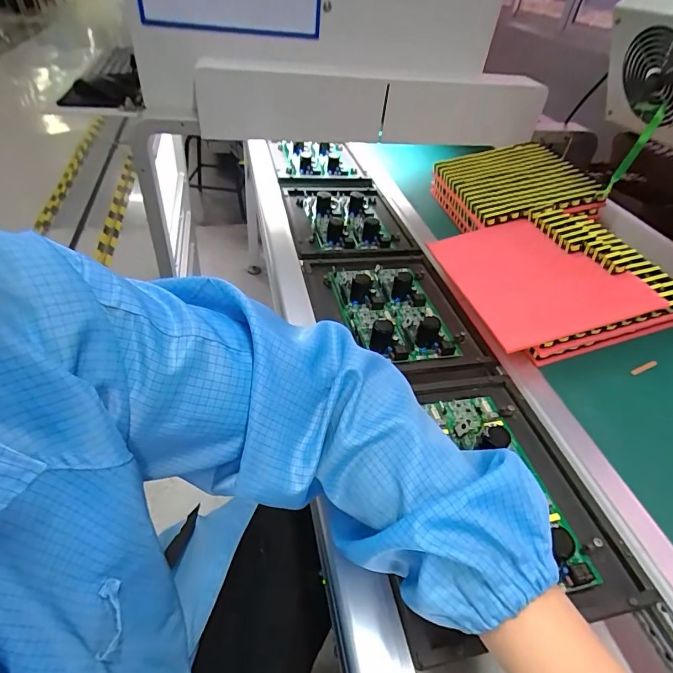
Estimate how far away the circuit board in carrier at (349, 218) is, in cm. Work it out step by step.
Edges: (295, 247), (418, 247)
Physical span ≈ 25.2 cm
Span in pixels = 418 - 295 = 123 px
Focal length ≈ 410 px
Depth = focal length * physical span / span in pixels = 410 * 25.2 / 123 = 84.0 cm
